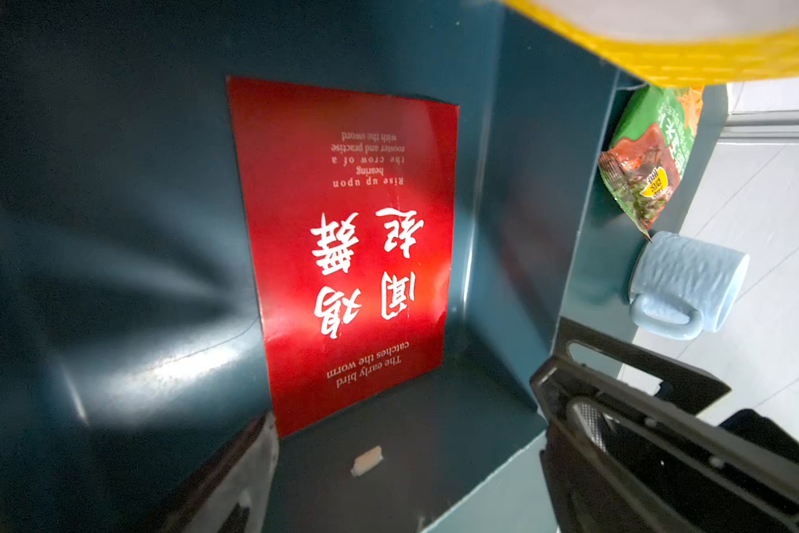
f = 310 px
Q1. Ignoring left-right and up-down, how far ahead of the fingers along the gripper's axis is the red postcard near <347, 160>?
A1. 6.4 centimetres

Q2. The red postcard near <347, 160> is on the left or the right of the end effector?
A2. left

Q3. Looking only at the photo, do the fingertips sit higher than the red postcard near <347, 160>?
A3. no

